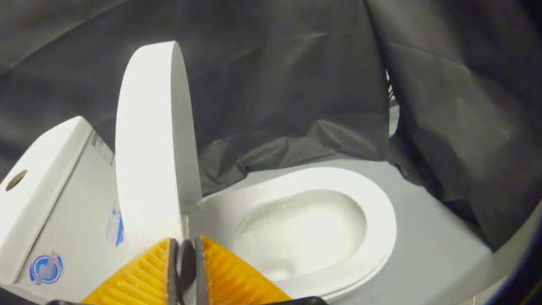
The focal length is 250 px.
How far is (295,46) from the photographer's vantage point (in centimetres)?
96.6

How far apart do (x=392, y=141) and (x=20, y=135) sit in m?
1.662

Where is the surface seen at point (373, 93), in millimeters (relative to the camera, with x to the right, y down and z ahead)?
(490, -287, 1060)

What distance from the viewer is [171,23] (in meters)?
0.693

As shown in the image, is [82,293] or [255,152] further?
[255,152]

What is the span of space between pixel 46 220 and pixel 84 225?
0.222 ft

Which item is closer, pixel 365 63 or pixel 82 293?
pixel 82 293

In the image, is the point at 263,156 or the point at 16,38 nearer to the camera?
the point at 16,38

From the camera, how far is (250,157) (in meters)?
1.253

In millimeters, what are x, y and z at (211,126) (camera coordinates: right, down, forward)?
(-249, -124, 1047)

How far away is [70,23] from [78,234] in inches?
29.44

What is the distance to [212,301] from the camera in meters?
0.078

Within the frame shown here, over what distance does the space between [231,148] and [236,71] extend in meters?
0.420

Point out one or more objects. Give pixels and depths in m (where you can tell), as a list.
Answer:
- open bowl (305, 229)
- tank (21, 198): 0.176 m
- seat ring (375, 206)
- white toilet lid (151, 151)

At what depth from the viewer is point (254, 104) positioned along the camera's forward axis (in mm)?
1073

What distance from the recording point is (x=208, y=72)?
886mm

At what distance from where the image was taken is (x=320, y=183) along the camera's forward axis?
0.494 meters

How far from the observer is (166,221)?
0.402ft
